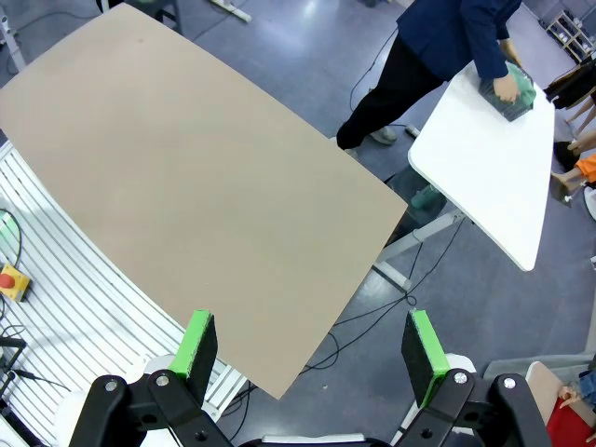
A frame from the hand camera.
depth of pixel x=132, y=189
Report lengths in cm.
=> 71.1 centimetres.
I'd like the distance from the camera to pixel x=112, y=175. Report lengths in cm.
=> 70.7 centimetres.
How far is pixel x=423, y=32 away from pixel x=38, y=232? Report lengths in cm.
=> 143.0 centimetres.
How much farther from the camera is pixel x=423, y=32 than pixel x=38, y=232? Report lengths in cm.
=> 30.7 centimetres.
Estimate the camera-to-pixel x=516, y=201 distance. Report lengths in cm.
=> 103.8 centimetres.
